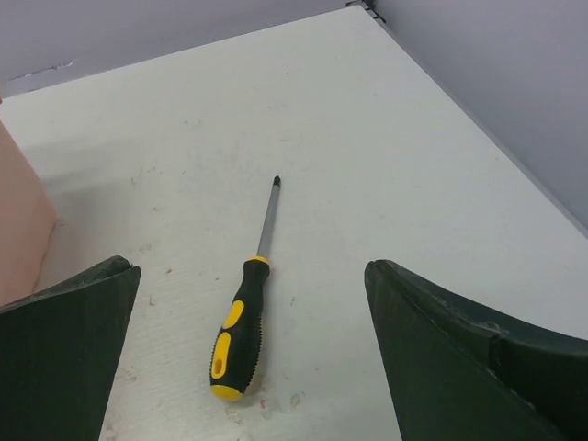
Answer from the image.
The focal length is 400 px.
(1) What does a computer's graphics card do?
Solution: It processes and produces the images that are shown on the screen.
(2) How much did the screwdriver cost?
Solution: Can't tell from the photo
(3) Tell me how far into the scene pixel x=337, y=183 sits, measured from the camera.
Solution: 0.360m
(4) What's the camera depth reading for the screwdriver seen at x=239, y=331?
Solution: 0.251m
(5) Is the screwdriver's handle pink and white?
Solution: No, it's black and yellow
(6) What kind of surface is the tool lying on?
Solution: A flat, whitish surface
